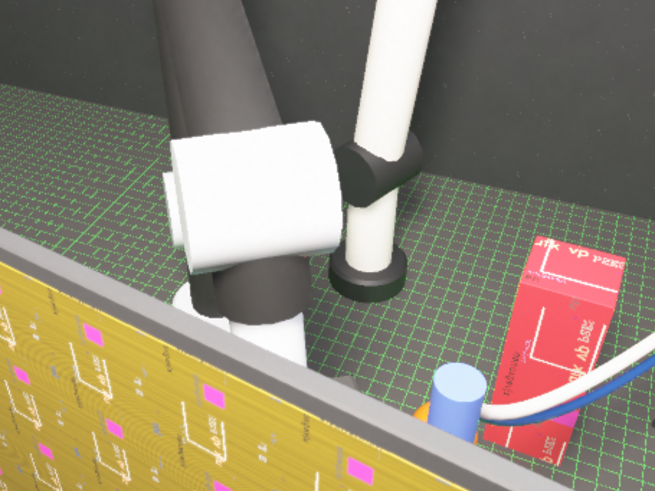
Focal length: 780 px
How far into the scene is the box @ <553, 339>, counting from the camera, in cm? Round it. Leave out the unit.
68
Does point <133, 33> sit beyond the 50 cm mark from the camera? Answer yes or no.
yes
Where along the depth axis is point <497, 399>, counting from the camera, in cm? Round it. Leave out the unit.
75
Let me check the distance from point <426, 130> to the box @ <553, 339>. Give it in cm. Round it. Leave out the unit.
49
Say the depth of point <426, 130>. Give it in cm. Round it. Leave out the unit.
111
So how far away from us is point <206, 280> in this picture, in cm? Round it. Leave out the unit.
82
Is point <320, 193> in excess of 70 cm from the lens? Answer yes or no.
no
